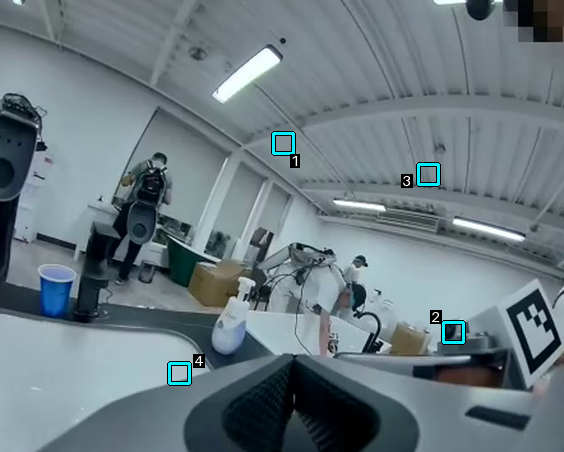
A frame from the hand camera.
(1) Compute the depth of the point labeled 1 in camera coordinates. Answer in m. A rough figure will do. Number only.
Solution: 3.4
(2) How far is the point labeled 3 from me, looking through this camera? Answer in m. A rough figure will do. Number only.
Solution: 2.5
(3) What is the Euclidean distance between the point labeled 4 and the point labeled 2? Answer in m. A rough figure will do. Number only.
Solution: 0.4
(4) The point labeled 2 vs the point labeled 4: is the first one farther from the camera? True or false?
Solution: False.
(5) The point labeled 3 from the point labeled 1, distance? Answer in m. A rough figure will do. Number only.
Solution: 2.4
